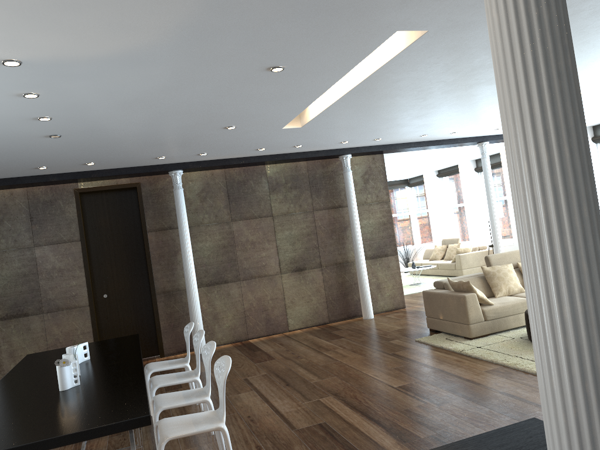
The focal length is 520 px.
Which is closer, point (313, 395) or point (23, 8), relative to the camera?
point (23, 8)

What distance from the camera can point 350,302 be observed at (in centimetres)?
929

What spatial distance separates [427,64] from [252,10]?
2.19 meters

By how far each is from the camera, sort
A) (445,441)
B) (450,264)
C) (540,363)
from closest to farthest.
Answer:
(540,363) → (445,441) → (450,264)

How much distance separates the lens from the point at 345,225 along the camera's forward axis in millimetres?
9361

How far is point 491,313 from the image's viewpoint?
6.58 m

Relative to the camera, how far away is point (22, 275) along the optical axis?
25.2ft

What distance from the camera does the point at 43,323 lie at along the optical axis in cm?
773

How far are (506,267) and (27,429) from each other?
20.6 feet

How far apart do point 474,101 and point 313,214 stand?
138 inches

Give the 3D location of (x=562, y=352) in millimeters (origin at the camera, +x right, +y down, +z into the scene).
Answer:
(538, 262, 1067)

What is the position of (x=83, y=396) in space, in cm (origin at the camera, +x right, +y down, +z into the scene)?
(-149, 118, 357)

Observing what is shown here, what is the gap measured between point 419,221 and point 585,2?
14108mm

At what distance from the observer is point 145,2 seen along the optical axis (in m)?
2.83

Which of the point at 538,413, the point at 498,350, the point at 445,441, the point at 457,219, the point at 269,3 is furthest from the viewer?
the point at 457,219

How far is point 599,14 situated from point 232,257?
6.18 metres

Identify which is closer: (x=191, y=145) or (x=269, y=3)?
(x=269, y=3)

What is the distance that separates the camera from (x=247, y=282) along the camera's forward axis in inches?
344

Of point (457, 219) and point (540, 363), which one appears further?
point (457, 219)

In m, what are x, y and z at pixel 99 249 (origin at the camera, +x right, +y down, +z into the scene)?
(-3.18, 0.40, 8.26)

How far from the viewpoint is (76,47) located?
3.28 m

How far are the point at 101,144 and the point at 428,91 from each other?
12.5 feet

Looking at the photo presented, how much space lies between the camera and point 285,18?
10.8 ft
